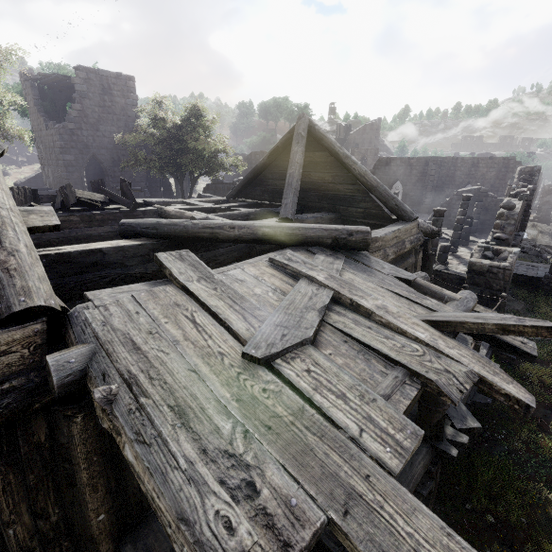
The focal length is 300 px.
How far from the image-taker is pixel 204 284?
3.48 metres

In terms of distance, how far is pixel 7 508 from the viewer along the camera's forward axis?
9.10 ft

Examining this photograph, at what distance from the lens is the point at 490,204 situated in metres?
27.4

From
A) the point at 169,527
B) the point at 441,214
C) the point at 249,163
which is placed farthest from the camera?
the point at 249,163

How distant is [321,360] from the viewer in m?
2.74

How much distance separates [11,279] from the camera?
2611mm

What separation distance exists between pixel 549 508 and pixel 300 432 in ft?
26.2

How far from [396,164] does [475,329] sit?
42.3 m

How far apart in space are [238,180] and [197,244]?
45.7ft

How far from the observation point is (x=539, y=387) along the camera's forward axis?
10.0 m

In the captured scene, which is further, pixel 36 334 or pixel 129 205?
pixel 129 205

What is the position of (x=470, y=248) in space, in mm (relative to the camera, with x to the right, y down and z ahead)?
(14776, -2156, 23314)

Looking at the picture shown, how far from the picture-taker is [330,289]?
12.8ft

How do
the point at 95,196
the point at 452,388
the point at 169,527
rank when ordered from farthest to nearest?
the point at 95,196 → the point at 452,388 → the point at 169,527

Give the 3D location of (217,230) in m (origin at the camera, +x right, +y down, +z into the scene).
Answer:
(-1.10, -0.87, 5.65)

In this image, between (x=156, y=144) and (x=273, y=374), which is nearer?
(x=273, y=374)

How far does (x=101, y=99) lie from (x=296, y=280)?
2529cm

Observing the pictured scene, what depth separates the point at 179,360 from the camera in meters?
2.51

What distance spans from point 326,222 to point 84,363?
28.2 feet

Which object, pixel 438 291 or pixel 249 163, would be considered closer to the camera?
pixel 438 291

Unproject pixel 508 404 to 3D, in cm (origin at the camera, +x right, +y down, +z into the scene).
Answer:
(210, 115, 282)

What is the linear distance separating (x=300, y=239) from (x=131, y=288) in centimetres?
304

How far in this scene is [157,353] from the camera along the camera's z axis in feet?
8.34
